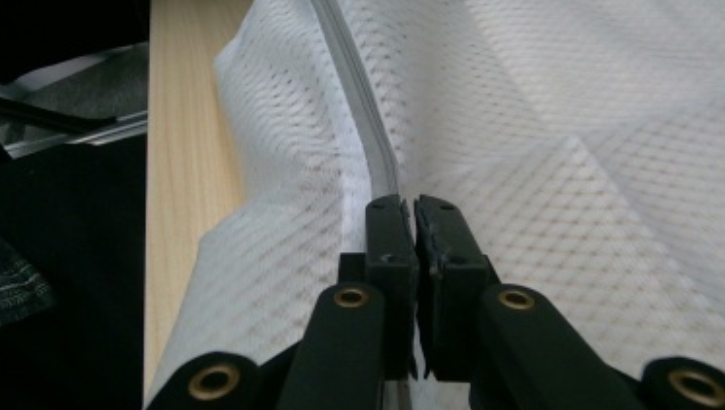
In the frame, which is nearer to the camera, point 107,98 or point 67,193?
point 67,193

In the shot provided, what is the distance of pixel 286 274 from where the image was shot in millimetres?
105

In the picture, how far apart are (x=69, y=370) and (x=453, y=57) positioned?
0.27 m

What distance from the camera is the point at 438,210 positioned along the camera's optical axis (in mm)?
94

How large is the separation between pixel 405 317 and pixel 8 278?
237 millimetres

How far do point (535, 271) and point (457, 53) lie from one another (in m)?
0.13

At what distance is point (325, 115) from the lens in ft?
0.47

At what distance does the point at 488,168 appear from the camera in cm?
17.8

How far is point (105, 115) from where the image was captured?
1248 mm

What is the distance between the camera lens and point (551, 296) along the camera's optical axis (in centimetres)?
14.5

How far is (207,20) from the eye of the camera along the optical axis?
28.5 cm

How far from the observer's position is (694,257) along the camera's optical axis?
150 millimetres

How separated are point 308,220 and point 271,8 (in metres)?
0.11

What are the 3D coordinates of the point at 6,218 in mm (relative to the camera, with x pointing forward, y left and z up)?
(236, 198, -8)

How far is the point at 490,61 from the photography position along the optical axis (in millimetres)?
220

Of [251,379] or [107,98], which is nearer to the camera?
[251,379]

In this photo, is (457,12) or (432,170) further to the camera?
(457,12)

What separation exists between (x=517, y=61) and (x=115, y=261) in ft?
0.81

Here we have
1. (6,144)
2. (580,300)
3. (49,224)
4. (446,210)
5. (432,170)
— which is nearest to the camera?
(446,210)

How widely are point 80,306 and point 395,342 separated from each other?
225 mm

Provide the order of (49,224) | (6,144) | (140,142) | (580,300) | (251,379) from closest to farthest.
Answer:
(251,379) < (580,300) < (49,224) < (140,142) < (6,144)

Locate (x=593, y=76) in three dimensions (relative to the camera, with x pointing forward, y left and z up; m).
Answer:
(0.204, -0.114, 0.063)

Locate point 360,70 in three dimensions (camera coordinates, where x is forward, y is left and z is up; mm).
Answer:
(146, 1, 47)
